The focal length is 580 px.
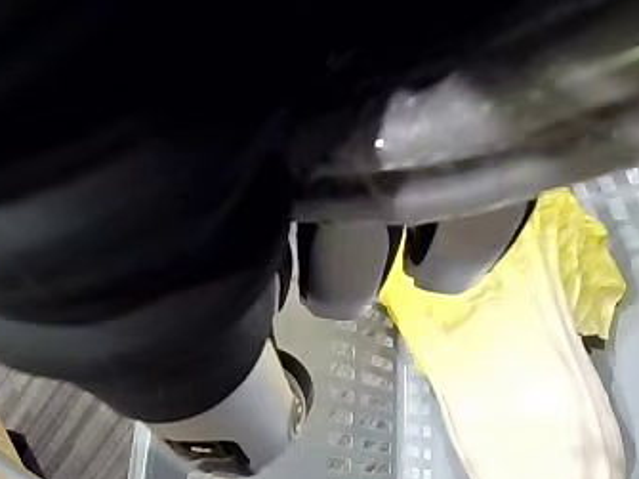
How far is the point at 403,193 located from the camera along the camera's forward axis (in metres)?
0.066

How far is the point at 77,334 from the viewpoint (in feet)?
0.205

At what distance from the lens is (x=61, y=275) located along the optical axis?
5.5 centimetres

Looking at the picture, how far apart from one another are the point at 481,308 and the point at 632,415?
8.3cm

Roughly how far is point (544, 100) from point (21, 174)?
47 mm

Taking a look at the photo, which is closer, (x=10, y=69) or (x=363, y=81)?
(x=10, y=69)

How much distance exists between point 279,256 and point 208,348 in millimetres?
14

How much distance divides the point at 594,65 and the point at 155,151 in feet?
0.126

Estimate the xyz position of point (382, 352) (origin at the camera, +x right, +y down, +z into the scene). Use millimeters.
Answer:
(35, 65, 332)

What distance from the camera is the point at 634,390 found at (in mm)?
283

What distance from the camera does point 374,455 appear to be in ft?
1.021

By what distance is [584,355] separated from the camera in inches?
10.50

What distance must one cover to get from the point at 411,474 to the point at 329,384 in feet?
0.283

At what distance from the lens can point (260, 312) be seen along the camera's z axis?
2.89 inches

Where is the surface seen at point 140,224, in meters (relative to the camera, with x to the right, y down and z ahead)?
(-0.018, -0.002, 0.055)

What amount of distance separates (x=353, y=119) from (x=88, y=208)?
1.16 inches

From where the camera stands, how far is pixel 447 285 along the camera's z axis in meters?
0.115

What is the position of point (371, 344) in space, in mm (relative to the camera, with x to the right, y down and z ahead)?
(28, 59, 323)

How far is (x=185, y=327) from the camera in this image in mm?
65
